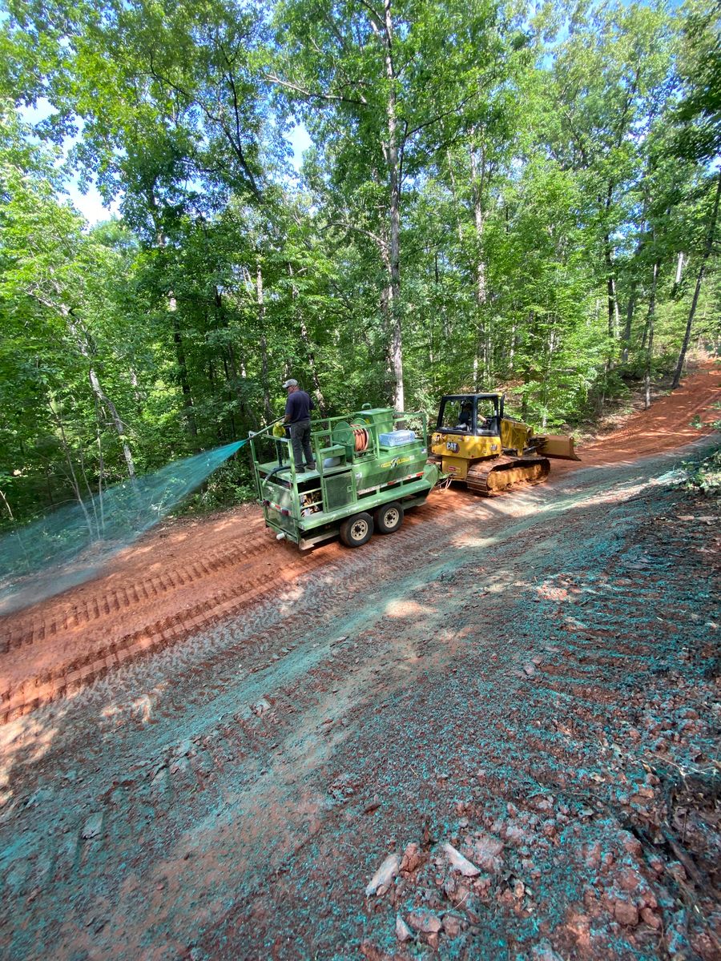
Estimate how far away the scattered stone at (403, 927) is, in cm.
189.6
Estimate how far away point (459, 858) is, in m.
2.096
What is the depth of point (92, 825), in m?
3.127
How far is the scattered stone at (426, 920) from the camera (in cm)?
190.3
